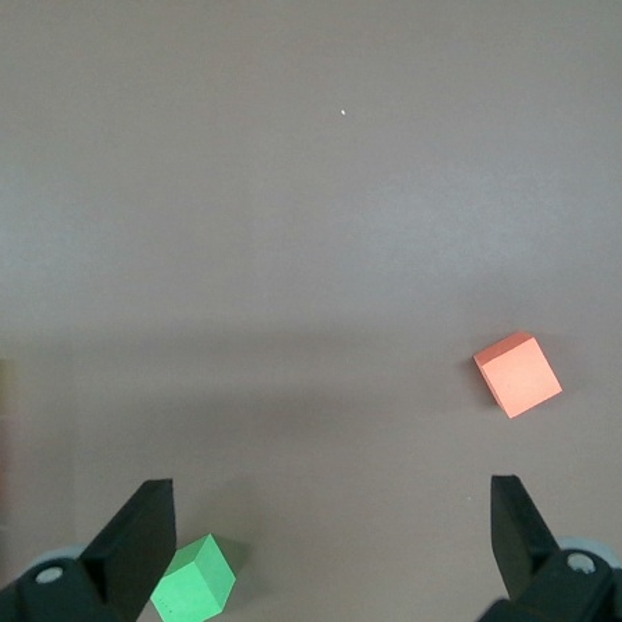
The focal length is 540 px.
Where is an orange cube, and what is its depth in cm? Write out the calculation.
Pixel: (519, 375)
Edge pixels: (499, 340), (535, 406)
Apparent span = √((535 − 499)² + (406 − 340)²) = 75 px
Physical span ≈ 7.8 cm
Distance from the camera = focal length × physical span / apparent span = 540 × 7.8 / 75 = 56.2 cm
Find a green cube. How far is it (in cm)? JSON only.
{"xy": [196, 579], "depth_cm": 55.0}
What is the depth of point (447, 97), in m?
0.581
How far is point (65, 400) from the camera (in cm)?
60.5
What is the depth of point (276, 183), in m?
0.589
